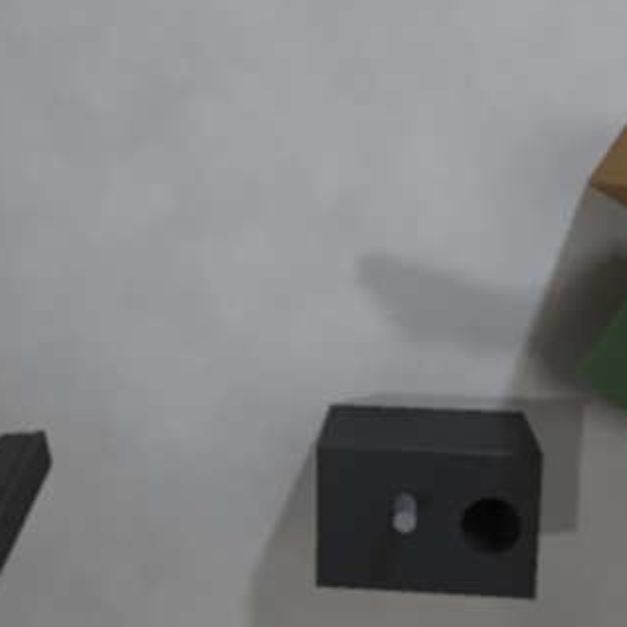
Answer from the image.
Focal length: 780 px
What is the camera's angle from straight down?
around 13°
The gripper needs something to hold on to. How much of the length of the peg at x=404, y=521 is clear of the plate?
around 1.1cm
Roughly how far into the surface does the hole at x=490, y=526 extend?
around 2.8cm
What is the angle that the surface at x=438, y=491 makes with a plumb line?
around 90°
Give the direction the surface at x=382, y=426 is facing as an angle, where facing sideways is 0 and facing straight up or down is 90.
around 0°
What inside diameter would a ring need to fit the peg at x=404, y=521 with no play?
around 0.6cm
